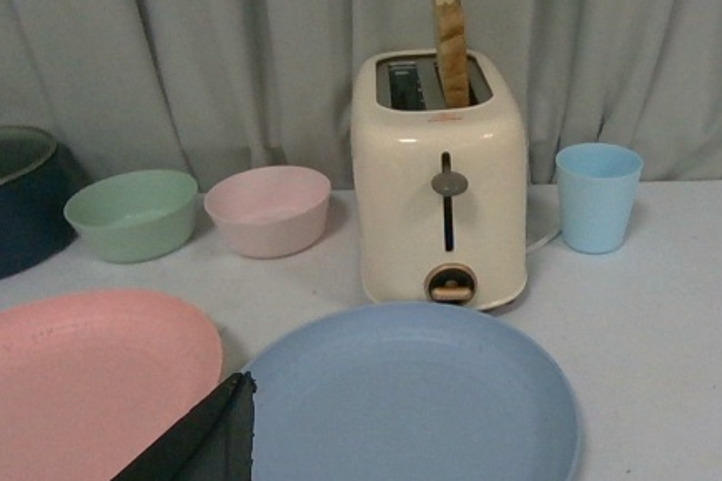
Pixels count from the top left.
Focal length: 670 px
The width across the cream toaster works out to 5.0 inches.
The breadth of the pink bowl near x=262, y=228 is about 4.6 inches.
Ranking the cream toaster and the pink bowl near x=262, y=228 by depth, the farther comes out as the pink bowl.
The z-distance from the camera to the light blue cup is 22.9 inches.
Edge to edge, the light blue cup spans 2.6 inches.
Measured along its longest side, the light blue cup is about 4.1 inches.
